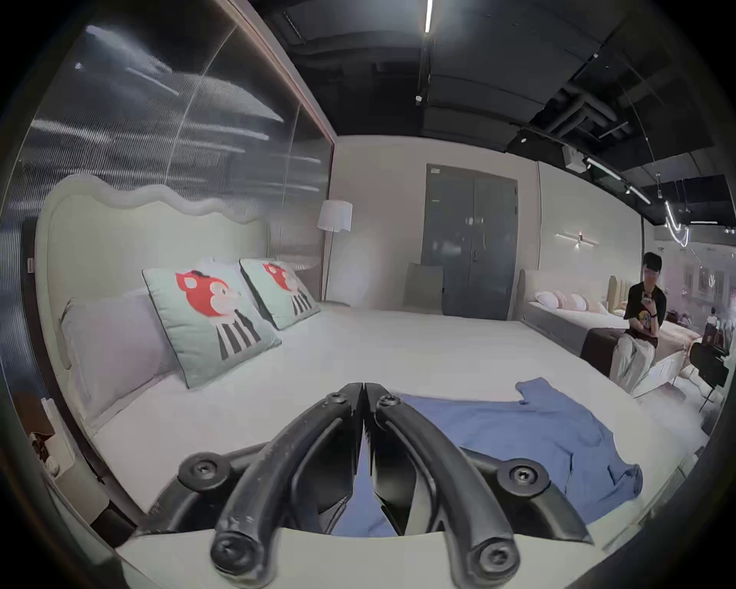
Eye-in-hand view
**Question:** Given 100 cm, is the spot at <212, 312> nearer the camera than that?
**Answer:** yep

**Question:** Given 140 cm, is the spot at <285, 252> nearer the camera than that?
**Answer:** nope

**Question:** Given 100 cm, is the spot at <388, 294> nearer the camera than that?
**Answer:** nope

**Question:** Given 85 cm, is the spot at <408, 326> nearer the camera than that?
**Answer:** nope

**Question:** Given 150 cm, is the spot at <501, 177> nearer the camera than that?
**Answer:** nope

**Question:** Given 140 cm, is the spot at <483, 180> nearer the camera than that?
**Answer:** nope

